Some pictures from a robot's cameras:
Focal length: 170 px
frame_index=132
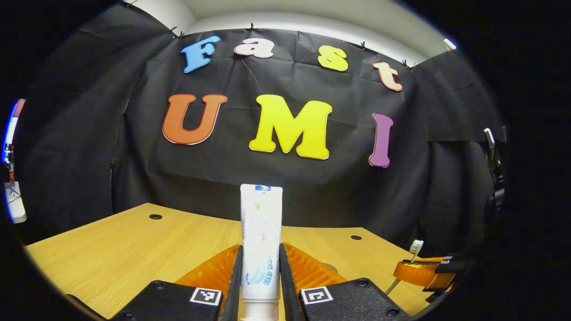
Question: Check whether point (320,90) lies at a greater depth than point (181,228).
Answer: Yes.

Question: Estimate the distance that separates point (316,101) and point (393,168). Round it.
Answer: 55 centimetres.

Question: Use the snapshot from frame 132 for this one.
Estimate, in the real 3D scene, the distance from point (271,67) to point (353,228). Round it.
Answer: 102 centimetres.

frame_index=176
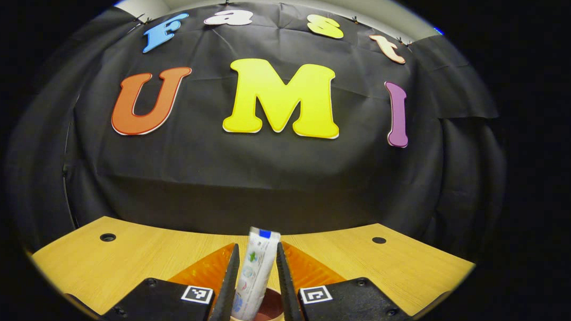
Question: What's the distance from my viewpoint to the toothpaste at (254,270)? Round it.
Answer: 10 centimetres.

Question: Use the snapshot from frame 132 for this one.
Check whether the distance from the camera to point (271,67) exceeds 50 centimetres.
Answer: Yes.

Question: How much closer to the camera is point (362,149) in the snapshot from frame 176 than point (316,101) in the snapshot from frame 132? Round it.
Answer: 21 centimetres.

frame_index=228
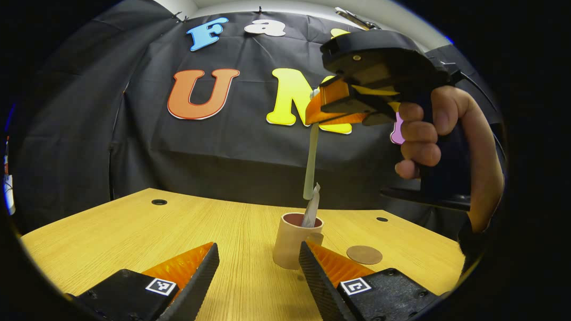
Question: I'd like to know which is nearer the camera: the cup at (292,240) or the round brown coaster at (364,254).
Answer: The cup.

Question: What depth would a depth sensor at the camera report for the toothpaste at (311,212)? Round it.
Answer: 25 centimetres.

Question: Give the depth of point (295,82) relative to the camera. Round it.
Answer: 65 centimetres.

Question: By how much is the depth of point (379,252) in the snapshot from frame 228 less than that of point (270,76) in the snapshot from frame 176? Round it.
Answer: 17 centimetres.

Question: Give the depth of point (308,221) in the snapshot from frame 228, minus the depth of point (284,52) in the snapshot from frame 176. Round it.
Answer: -25 centimetres.

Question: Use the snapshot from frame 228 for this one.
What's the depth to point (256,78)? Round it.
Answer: 64 centimetres.

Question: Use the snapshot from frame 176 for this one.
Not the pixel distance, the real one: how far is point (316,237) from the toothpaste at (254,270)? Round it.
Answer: 46 centimetres.

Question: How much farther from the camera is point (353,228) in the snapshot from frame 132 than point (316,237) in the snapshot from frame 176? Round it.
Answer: 27 centimetres.

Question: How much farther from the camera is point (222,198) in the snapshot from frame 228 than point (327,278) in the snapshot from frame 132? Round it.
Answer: 54 centimetres.

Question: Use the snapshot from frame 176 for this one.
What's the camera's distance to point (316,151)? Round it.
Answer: 49 centimetres.

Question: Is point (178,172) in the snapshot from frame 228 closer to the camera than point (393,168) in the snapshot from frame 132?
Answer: Yes.

